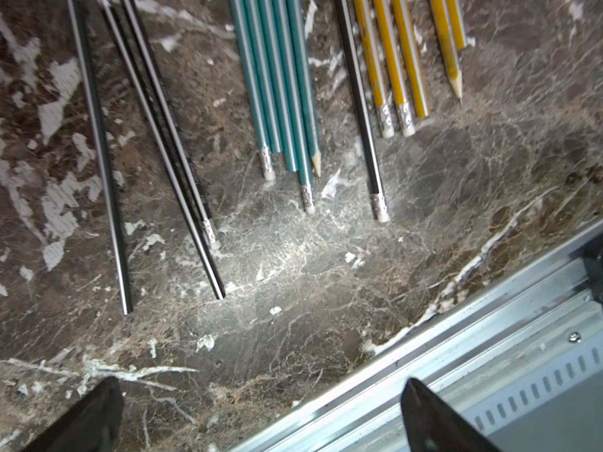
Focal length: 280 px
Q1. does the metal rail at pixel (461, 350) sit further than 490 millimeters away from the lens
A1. No.

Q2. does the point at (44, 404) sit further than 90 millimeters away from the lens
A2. Yes.

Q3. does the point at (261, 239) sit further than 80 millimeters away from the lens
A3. Yes.

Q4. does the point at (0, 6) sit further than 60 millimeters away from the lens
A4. Yes.

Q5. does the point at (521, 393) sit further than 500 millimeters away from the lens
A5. No.

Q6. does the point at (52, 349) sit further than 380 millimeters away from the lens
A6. No.

